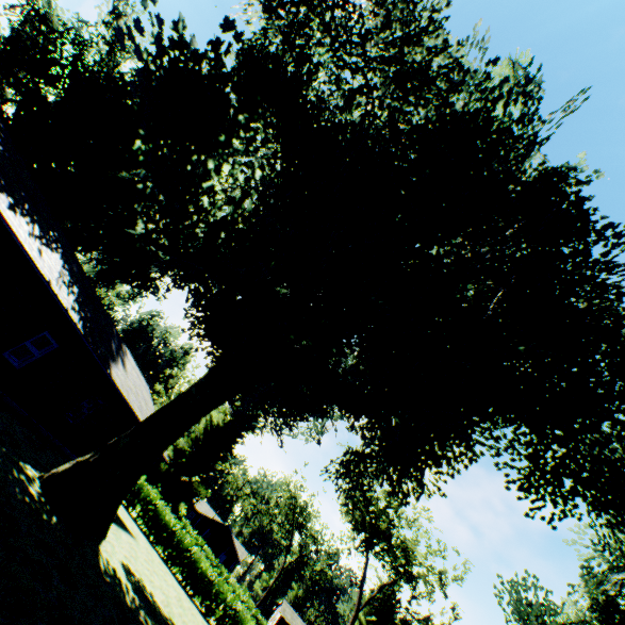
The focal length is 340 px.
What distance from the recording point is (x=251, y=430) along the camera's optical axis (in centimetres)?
4696

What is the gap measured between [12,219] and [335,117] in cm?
1435

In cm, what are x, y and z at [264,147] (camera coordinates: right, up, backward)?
(-180, 621, -1263)

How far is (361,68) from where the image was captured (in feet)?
40.6

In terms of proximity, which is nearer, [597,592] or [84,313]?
[84,313]

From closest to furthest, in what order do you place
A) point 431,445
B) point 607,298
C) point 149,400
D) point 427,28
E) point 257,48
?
point 607,298 < point 427,28 < point 257,48 < point 431,445 < point 149,400

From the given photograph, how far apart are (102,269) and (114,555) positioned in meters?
28.0

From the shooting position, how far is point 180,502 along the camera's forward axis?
138 ft

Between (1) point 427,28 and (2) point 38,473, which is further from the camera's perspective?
(1) point 427,28

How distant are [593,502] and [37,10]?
42.8 m

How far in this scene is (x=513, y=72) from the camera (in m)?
17.1

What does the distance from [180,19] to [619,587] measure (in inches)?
1315

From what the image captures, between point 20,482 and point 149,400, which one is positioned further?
point 149,400

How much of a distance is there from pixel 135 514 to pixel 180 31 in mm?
30025

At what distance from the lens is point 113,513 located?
1317 centimetres

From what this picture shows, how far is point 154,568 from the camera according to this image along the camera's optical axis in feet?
59.5

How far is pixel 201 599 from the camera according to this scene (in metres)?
22.1

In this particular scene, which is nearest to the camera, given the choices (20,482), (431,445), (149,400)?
(20,482)

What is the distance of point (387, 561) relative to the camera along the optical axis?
132 ft

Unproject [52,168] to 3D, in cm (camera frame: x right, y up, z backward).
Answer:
(-2209, 1224, -2850)

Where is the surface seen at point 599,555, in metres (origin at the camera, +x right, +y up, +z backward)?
(15.39, -12.97, -18.71)

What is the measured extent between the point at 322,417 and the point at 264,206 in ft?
56.2

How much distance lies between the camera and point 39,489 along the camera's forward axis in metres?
10.6
